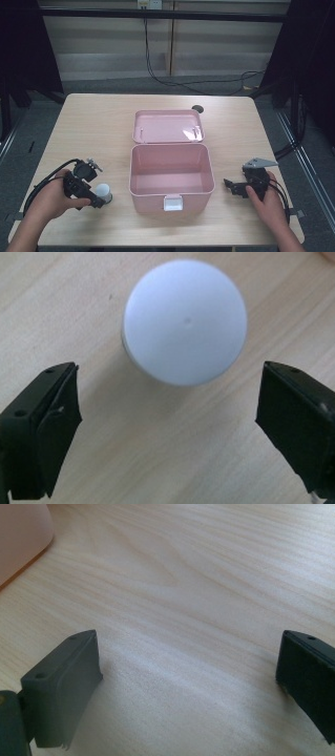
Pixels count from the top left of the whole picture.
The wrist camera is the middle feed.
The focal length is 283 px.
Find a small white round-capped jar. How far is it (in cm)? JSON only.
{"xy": [184, 329], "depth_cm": 8.7}
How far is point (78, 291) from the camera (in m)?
0.139
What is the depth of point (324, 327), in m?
0.153
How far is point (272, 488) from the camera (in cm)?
15.5
